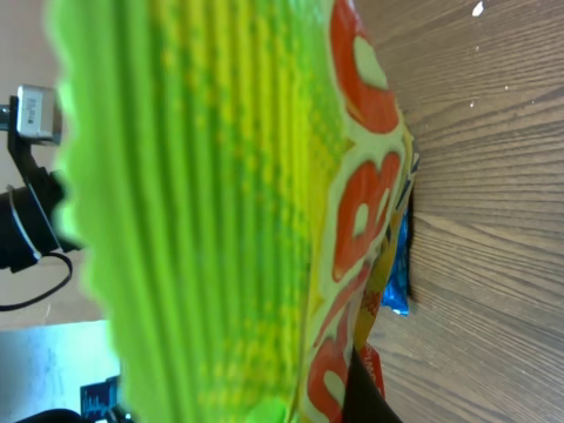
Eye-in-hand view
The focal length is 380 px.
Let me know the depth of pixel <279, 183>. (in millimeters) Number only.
54

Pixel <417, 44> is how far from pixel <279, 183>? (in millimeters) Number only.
444

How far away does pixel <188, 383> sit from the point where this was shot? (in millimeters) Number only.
51

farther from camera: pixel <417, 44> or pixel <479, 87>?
pixel <417, 44>

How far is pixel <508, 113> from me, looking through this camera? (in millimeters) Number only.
323

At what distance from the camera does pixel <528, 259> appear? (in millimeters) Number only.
306

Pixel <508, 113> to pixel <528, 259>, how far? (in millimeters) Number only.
128

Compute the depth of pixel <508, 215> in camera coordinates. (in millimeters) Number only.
323

